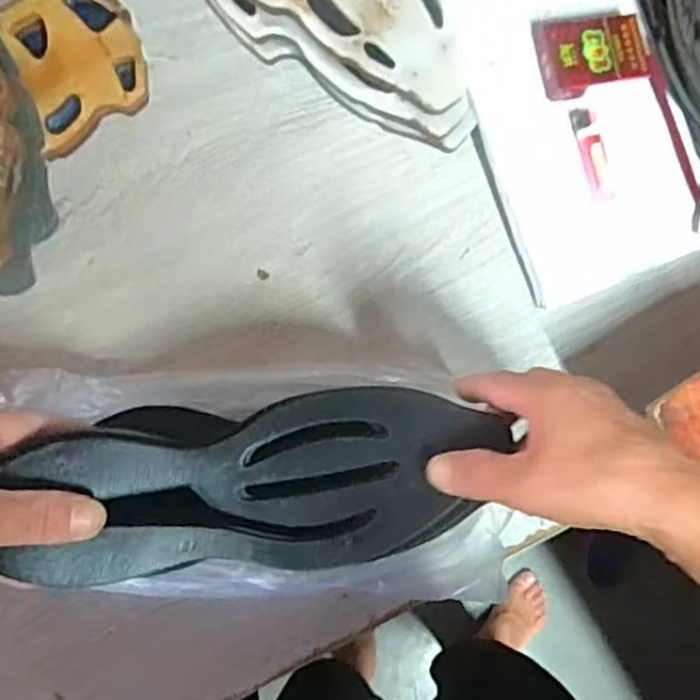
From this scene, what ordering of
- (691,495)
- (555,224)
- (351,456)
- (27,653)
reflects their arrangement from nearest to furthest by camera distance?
(691,495) → (351,456) → (27,653) → (555,224)

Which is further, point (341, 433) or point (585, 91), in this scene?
point (585, 91)

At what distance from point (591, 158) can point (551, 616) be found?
3.291ft

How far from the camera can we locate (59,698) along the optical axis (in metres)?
0.585

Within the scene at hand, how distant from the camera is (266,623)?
1.955ft

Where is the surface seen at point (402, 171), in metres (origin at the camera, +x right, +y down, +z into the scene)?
(0.048, -0.147, 0.650)

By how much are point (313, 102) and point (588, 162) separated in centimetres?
24.0

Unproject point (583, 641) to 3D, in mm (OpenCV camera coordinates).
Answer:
(460, 577, 1359)

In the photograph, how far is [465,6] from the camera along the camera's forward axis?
0.649m

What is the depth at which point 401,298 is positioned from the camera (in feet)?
2.105

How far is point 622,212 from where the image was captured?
2.139ft

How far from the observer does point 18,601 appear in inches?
22.89

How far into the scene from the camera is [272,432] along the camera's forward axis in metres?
0.438

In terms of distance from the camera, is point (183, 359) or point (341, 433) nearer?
point (341, 433)

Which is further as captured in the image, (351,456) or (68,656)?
(68,656)

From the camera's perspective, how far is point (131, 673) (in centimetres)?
58.6

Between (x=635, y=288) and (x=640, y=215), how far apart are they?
0.214 ft

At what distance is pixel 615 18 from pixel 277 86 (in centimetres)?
29.4

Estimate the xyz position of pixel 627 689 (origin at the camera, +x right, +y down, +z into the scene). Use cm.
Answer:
(55.7, 68.2, 136.1)

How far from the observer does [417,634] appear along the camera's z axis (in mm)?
1306

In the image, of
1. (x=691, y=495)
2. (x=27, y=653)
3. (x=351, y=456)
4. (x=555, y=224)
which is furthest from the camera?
(x=555, y=224)

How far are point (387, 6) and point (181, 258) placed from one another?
0.252 meters

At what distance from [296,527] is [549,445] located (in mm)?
158
